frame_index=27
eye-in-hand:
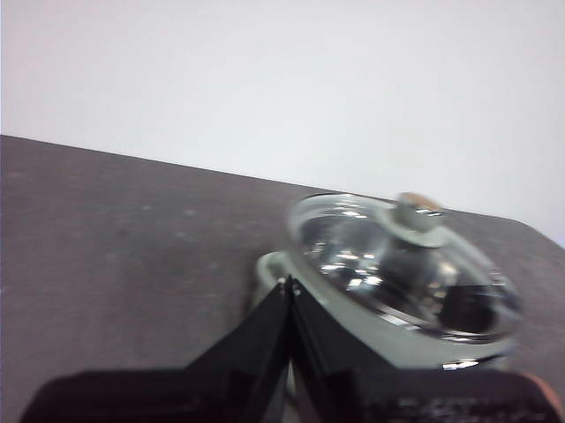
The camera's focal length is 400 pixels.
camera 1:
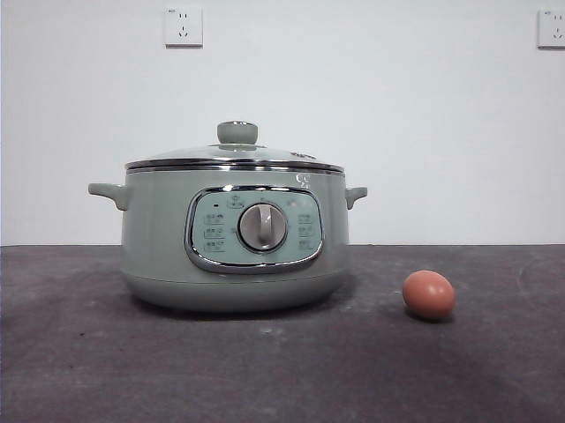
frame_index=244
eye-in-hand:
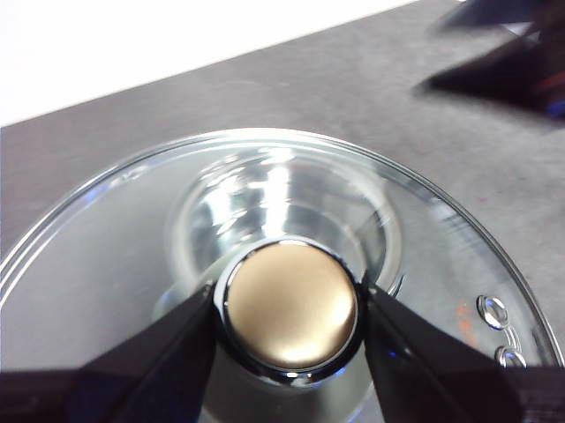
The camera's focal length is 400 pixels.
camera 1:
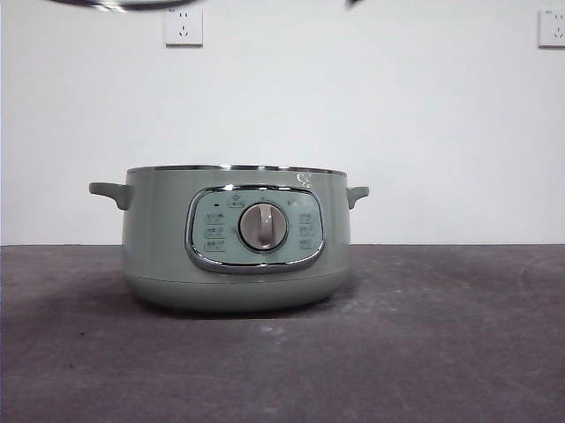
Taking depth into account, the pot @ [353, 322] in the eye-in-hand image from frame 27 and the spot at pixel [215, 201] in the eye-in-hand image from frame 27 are 45.3 cm apart.
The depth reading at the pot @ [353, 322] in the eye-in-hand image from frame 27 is 30.8 cm.
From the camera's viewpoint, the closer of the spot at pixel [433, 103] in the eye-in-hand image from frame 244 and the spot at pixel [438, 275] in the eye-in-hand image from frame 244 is the spot at pixel [438, 275] in the eye-in-hand image from frame 244.
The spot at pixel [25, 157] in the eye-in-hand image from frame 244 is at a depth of 64.2 cm.
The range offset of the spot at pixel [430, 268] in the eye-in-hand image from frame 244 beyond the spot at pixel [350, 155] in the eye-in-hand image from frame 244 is 30.1 cm.
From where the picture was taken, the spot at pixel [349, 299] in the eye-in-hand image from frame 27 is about 30.7 cm away.
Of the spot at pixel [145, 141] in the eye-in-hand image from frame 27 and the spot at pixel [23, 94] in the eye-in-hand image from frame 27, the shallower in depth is the spot at pixel [23, 94] in the eye-in-hand image from frame 27.
